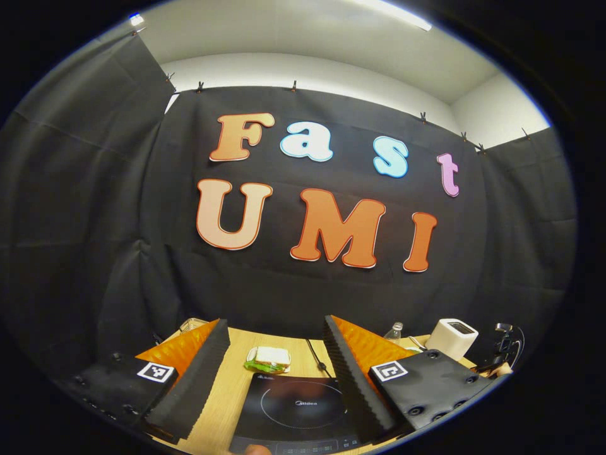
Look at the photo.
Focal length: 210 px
Is the point at column 139, row 129 more remote from the camera than the sandwich at column 267, row 359? (Y/N)
Y

The point at column 155, row 194: more than 2 m from the lens or not? (Y/N)
N

How far is the point at column 143, row 203 from where the picture was taken?
Maybe 0.629 m.

How far is the point at column 249, row 201 from where the picture was taken?
Estimated at 0.737 m.

Please give distance of the point at column 143, row 203 from the point at column 249, row 201.
roughly 0.456 m

